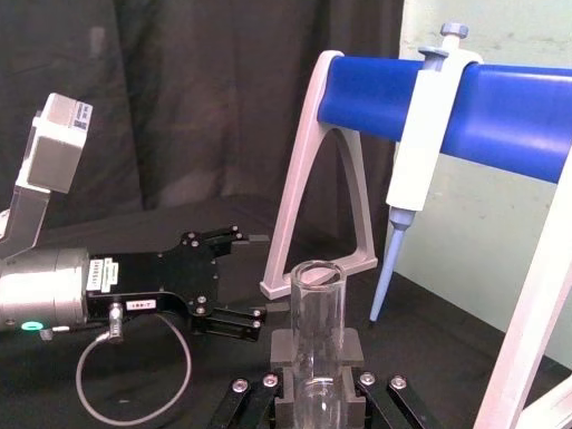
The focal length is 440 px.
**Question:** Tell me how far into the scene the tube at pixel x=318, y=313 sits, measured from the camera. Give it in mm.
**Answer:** roughly 135 millimetres

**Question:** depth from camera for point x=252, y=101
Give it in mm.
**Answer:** roughly 791 millimetres

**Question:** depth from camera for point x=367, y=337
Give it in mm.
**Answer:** roughly 460 millimetres

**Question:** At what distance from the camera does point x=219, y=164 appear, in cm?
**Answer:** roughly 82.3 centimetres

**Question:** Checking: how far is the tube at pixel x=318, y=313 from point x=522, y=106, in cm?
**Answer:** roughly 23.5 centimetres

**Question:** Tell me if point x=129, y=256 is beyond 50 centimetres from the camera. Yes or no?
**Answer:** no

